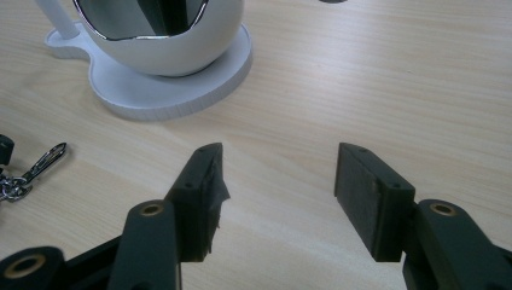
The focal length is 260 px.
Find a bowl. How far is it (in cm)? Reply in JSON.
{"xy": [181, 41], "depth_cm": 18.8}
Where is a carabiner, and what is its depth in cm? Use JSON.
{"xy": [46, 160], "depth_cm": 21.1}
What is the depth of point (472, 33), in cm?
25.7
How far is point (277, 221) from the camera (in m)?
0.165
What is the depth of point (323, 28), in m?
0.288
